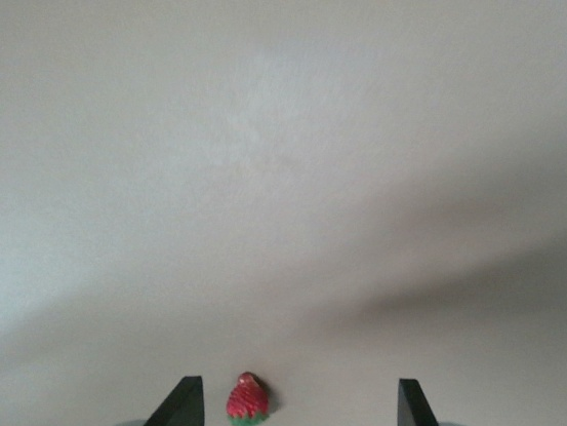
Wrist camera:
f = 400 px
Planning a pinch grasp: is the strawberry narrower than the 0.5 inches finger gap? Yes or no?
No.
